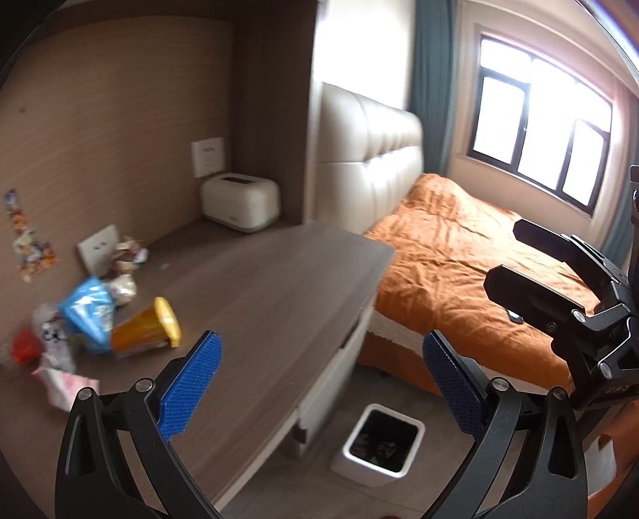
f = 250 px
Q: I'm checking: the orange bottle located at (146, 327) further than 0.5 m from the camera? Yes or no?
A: No
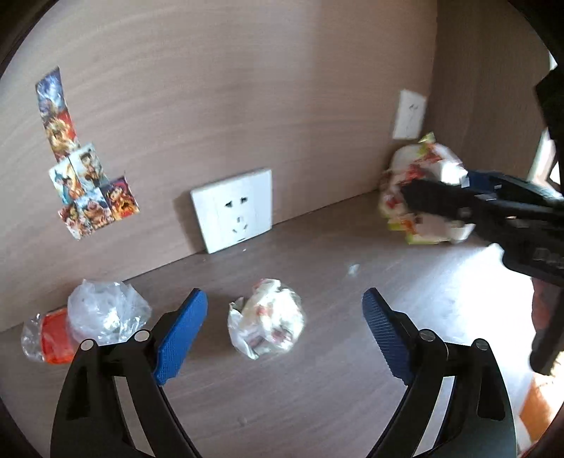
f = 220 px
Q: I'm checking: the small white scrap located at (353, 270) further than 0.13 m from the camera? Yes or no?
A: Yes
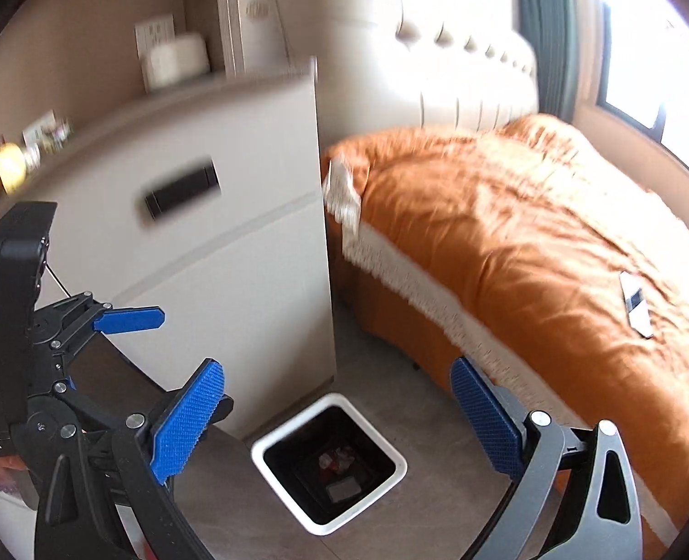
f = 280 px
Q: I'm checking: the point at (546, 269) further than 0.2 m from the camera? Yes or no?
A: Yes
